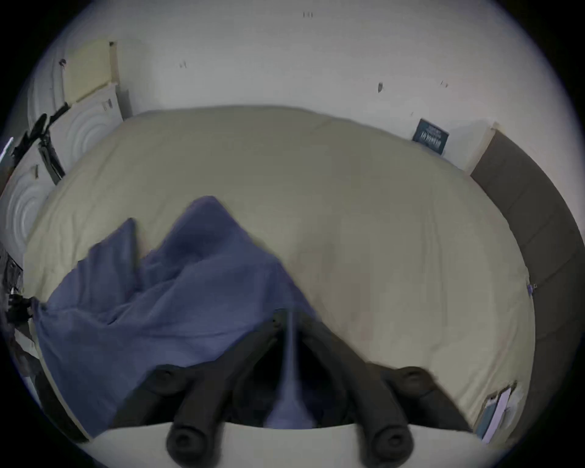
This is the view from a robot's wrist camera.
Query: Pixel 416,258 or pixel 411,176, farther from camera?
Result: pixel 411,176
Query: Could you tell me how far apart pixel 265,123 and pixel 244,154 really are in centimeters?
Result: around 16.9 cm
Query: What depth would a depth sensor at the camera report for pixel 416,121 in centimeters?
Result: around 53.2 cm
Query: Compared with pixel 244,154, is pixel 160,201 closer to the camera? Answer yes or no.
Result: yes
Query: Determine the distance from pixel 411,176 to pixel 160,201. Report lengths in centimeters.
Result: around 45.4 cm
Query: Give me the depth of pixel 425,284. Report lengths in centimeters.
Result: around 16.4 cm
